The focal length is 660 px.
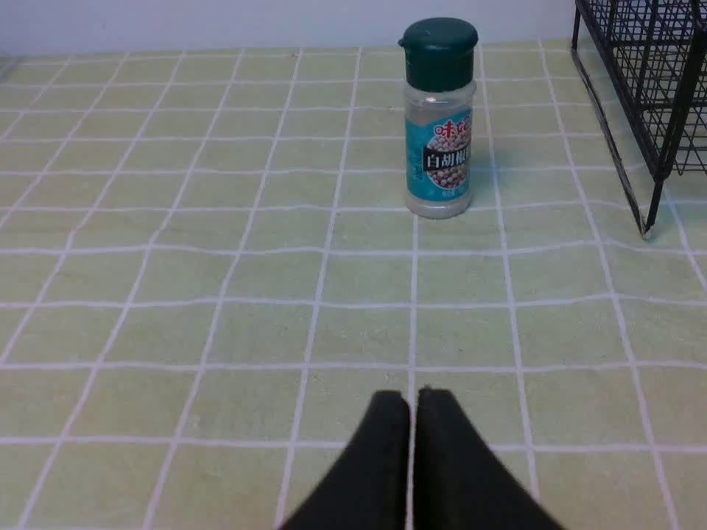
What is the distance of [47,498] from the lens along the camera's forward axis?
0.265 m

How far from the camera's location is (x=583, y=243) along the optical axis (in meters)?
0.354

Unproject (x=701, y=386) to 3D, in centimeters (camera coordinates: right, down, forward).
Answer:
(15.0, 5.3, 27.8)

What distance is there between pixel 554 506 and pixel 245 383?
141 millimetres

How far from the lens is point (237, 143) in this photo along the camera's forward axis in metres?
0.460

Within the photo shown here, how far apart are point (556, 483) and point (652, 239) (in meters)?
0.163

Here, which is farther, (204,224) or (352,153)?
(352,153)

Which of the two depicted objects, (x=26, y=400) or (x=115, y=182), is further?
(x=115, y=182)

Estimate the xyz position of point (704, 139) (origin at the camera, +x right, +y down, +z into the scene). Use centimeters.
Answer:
(22.7, -8.2, 42.0)

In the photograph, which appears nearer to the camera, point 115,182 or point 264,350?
point 264,350

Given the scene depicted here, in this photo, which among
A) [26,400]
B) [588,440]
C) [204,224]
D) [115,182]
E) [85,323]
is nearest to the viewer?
[588,440]

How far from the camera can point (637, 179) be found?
39.2 centimetres

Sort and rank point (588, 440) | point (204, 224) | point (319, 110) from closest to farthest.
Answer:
point (588, 440)
point (204, 224)
point (319, 110)

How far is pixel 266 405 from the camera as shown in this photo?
29.1cm

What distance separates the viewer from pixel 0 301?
14.01 inches

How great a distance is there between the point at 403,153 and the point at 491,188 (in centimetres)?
6.8

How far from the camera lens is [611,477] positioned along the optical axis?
0.251 metres

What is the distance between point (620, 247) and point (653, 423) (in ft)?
0.371

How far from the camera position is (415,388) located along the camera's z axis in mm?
291

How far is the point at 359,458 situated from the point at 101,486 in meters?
0.213

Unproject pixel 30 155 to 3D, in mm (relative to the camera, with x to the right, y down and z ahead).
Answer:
(-217, -74, 468)

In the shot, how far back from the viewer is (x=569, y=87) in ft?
1.597

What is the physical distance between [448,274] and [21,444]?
8.20 inches
